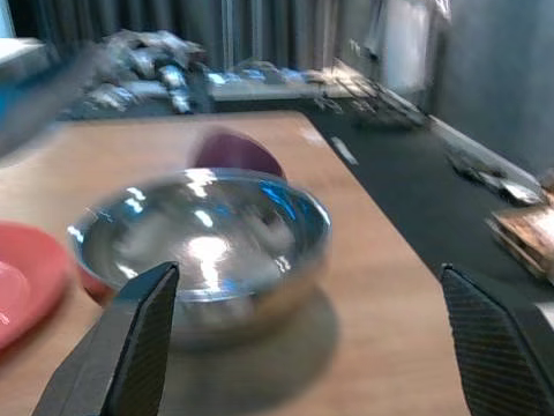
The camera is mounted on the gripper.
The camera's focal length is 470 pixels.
Input: For this image, determine the depth of the spot at pixel 488,379. Use a full sentence.
Output: From the look of it, the spot at pixel 488,379 is 8.7 cm from the camera.
Input: Does the spot at pixel 67,392 sit beyond the 4 cm mark from the camera? Yes or no?
Output: yes
Input: If I'm looking through this camera, how far away is the spot at pixel 362,238? Use a full sentence.
Output: The distance from the camera to the spot at pixel 362,238 is 42.6 cm.
Input: I'd like the distance from the camera to the spot at pixel 304,342. Use a full sentence.
Output: From where the picture was taken, the spot at pixel 304,342 is about 30.1 cm away.
